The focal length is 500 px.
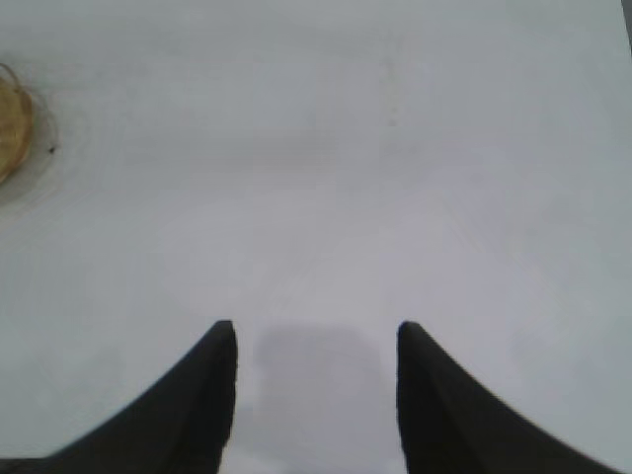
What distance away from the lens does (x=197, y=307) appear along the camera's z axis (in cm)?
37.2

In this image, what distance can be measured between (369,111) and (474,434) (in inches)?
14.10

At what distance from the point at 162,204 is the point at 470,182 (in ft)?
0.79

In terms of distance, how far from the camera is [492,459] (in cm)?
6.9

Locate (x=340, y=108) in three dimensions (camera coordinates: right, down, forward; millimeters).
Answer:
(17, -96, 412)

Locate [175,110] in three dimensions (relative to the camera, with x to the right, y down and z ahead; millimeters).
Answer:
(-116, -93, 409)

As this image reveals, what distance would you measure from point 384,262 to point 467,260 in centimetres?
6.2

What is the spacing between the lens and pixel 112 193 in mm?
394

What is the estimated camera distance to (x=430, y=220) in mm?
390

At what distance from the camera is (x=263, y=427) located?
352mm

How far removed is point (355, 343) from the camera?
366mm

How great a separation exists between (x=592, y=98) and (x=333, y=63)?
0.21 m

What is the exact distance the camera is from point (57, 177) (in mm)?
397

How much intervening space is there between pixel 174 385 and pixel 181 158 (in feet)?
1.09

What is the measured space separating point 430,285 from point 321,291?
0.08 m

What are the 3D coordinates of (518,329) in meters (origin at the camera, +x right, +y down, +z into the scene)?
(0.145, 0.075, 0.370)

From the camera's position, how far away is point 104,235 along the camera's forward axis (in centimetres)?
38.6

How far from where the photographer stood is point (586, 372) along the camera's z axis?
36.2 cm
